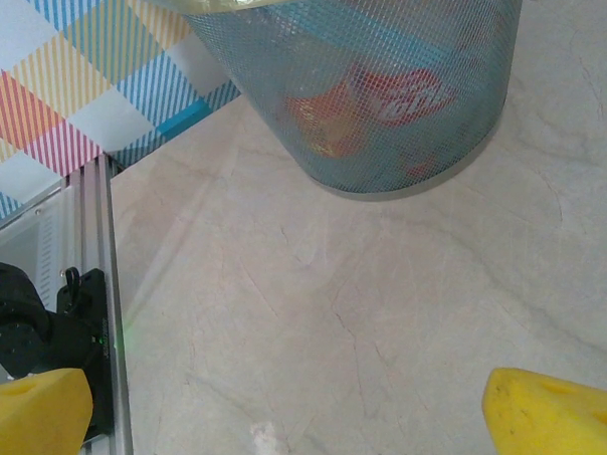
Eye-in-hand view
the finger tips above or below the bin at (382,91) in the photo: Below.
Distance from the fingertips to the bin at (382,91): 0.214 m.
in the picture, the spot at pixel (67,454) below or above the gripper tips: Below.
